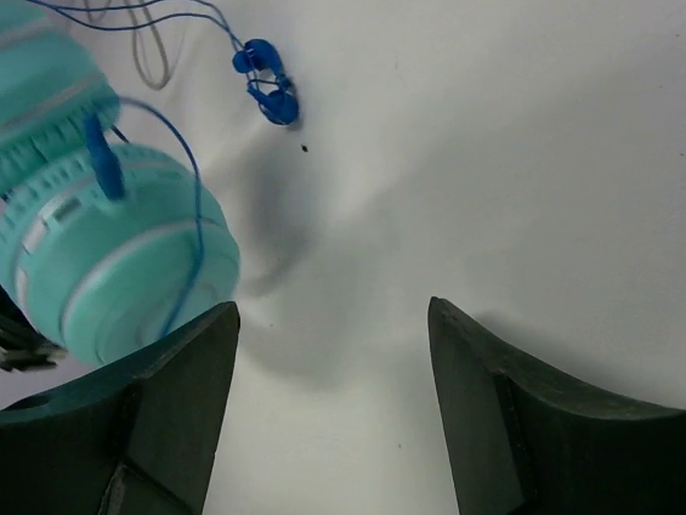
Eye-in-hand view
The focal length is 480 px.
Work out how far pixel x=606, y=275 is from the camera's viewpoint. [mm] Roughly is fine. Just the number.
129
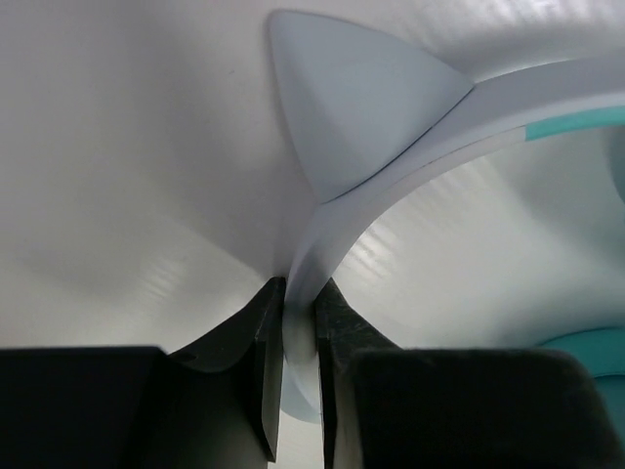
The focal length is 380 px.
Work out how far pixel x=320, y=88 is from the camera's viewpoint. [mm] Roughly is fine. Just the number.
99
